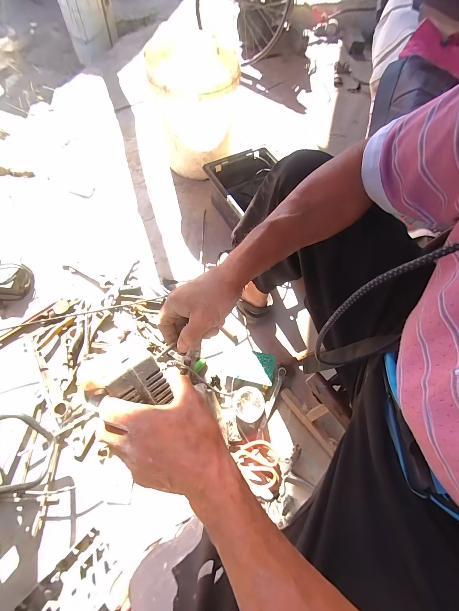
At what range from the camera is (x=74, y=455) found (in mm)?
658

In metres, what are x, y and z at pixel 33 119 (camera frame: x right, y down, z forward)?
(-0.929, -0.886, 1.222)

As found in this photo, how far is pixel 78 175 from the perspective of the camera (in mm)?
1070

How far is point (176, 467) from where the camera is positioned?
0.789 feet

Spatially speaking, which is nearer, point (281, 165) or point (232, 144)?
point (281, 165)

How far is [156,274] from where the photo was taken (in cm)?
88.6

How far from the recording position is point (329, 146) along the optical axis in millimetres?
1260

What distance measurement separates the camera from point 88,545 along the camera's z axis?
0.585 meters

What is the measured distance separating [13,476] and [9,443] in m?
0.081

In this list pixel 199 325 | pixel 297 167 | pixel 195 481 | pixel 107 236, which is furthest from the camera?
pixel 107 236

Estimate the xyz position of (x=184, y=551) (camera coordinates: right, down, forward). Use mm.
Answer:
(-85, 467, 489)

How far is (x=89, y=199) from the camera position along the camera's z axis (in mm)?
1020

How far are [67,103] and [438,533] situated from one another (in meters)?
1.895

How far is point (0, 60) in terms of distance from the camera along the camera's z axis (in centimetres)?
169.1

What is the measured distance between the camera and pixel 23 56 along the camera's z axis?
1.773 metres

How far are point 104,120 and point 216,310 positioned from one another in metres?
1.375

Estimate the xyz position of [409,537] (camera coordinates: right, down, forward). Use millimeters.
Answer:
(193, 250, 277)

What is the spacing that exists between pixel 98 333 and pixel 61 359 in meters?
0.119

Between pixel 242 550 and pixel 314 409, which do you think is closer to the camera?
pixel 242 550

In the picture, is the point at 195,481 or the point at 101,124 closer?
the point at 195,481

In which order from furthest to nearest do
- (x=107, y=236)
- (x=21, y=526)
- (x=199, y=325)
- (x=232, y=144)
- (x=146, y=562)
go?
1. (x=232, y=144)
2. (x=107, y=236)
3. (x=21, y=526)
4. (x=146, y=562)
5. (x=199, y=325)

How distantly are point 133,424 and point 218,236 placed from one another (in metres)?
0.787

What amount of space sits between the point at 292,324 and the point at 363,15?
7.568ft
